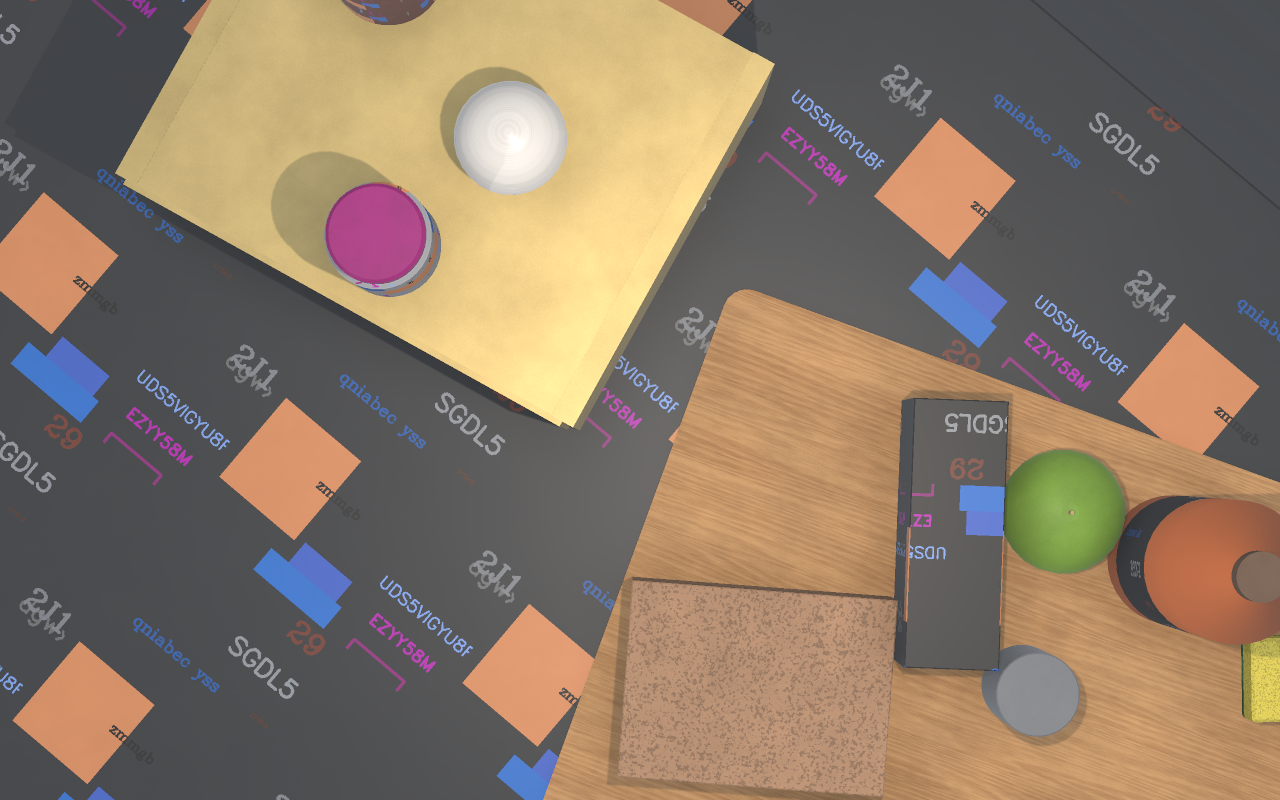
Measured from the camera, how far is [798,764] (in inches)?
81.41

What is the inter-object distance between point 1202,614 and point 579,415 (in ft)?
1.30

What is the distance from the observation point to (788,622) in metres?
2.07

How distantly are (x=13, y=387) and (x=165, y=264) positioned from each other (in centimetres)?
13.3

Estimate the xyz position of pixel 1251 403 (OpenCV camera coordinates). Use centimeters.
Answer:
(41.7, 0.2, 213.8)

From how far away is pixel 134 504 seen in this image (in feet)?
7.01

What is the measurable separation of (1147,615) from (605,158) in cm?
48.2

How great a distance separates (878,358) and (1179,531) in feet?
1.01

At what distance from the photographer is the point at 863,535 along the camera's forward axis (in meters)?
2.13

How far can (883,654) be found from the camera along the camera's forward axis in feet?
6.79

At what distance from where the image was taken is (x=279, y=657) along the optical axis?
7.005 feet

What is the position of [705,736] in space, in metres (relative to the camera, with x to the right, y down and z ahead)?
(0.043, 0.222, 2.068)

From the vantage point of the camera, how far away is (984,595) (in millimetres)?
2033

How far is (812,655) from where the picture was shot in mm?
2069

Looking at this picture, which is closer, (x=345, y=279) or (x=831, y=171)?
(x=345, y=279)

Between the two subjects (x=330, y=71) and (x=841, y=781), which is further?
(x=841, y=781)
